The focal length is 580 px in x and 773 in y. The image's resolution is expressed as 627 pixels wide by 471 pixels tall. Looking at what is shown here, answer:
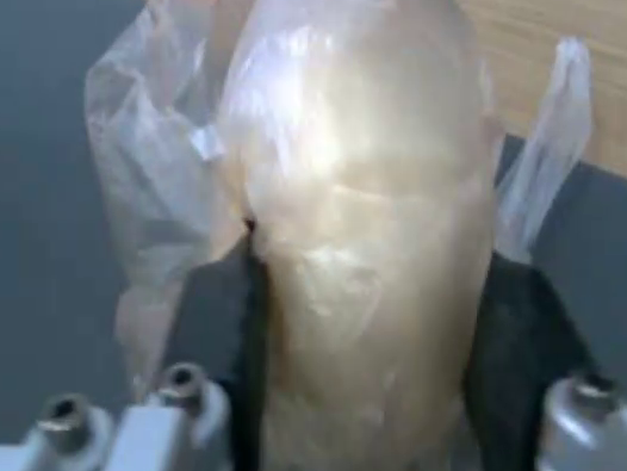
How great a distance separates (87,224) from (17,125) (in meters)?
0.054

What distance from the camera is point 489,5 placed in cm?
23.6

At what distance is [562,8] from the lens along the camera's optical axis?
0.760 feet

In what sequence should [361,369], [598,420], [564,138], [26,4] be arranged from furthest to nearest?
[26,4], [564,138], [361,369], [598,420]

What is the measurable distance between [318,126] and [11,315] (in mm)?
100

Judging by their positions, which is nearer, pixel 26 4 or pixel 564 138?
pixel 564 138

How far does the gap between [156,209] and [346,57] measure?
5.4cm

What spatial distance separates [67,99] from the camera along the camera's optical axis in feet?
0.681

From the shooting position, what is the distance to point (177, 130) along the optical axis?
4.96 inches

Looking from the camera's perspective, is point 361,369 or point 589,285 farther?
point 589,285

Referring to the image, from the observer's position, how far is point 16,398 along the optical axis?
0.442 ft

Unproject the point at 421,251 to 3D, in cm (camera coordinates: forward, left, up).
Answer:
(9.5, -1.8, -0.2)

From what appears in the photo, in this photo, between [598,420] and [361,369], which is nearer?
[598,420]

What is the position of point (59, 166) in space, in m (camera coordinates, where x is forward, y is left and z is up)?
(0.185, 0.081, 0.016)

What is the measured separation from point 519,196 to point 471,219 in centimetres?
7.4

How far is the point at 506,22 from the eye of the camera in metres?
0.228

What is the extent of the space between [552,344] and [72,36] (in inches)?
8.31

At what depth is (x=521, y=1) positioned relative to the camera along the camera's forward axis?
0.774ft

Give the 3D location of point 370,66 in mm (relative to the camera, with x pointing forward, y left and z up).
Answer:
(96, -9, 21)

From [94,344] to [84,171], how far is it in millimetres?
57

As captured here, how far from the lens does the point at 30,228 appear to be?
0.552 feet

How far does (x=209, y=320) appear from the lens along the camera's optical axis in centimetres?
9.1

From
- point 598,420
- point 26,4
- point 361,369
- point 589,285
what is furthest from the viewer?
point 26,4
